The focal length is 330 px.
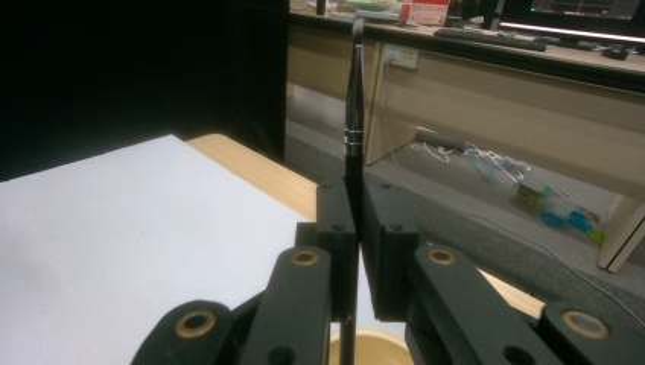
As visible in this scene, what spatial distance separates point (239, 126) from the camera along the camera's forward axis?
1.383 metres

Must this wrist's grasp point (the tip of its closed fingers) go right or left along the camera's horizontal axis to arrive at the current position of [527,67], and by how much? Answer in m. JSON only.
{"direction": "right", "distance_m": 0.598}

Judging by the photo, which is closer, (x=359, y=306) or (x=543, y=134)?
(x=359, y=306)

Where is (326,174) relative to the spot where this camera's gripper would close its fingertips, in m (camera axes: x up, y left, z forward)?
(0.055, -0.016, 1.838)

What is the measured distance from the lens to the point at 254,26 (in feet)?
4.174

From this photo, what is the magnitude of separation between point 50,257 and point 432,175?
191.6 centimetres

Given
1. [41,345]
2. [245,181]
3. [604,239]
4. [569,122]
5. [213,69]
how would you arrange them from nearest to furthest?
[41,345]
[245,181]
[213,69]
[569,122]
[604,239]

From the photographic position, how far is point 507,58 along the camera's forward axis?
3.344 ft

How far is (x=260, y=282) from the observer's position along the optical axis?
35.2 centimetres

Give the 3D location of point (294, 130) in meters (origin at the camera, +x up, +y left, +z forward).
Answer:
(0.389, 0.205, 2.461)

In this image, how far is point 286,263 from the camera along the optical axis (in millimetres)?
69

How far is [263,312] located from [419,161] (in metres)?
2.192

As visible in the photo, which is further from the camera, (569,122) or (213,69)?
(569,122)

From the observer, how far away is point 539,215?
173.9 centimetres

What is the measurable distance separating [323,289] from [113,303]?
34.1 centimetres

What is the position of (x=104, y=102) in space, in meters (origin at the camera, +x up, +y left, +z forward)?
(0.214, 0.585, 0.882)

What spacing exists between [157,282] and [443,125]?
5.219 ft

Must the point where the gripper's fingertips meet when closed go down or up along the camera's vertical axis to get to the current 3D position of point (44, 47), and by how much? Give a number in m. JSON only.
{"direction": "up", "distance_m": 0.308}

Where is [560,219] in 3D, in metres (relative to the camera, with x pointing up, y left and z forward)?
(-0.193, -1.233, 1.697)

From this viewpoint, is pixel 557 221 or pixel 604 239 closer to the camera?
pixel 604 239

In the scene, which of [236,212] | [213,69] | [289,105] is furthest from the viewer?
[289,105]

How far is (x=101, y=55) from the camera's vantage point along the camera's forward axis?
2.743ft

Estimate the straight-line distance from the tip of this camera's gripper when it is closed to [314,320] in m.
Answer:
0.061

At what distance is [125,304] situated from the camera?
31.8 centimetres

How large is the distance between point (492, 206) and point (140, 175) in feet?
5.758

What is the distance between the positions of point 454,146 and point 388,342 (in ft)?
7.783

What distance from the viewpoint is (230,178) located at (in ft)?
1.711
